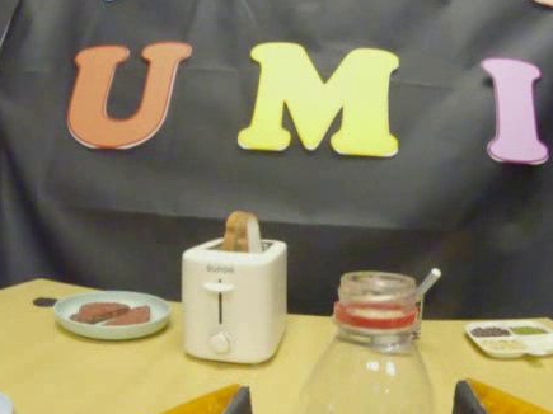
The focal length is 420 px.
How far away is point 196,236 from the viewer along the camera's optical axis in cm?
88.3

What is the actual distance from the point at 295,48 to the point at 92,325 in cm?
78.1

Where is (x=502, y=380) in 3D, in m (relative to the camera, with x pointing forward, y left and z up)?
(0.411, -0.267, -0.244)

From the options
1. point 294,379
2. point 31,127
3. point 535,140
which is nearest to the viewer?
point 294,379

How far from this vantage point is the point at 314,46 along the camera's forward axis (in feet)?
3.007

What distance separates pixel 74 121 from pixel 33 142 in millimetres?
134

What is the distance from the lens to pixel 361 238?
0.852 m

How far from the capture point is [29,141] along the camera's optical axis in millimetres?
943

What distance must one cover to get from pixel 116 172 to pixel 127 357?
55.5 centimetres

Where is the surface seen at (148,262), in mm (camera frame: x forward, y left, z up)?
(889, 288, -135)

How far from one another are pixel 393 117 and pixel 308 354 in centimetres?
61.6

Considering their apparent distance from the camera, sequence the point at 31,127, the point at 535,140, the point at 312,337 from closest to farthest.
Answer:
1. the point at 312,337
2. the point at 535,140
3. the point at 31,127

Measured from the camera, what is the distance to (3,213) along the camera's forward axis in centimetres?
94.0

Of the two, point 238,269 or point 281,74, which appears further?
point 281,74

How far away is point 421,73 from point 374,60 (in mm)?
115

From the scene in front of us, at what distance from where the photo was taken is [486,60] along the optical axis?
86.4cm

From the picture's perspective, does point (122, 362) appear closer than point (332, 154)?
Yes

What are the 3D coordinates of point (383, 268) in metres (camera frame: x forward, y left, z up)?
(0.846, -0.222, -0.149)

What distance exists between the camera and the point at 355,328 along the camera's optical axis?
14.9 cm

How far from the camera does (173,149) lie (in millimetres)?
911

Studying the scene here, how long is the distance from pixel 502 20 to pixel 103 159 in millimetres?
1078

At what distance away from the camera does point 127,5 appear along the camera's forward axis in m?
0.981

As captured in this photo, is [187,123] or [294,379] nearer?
[294,379]
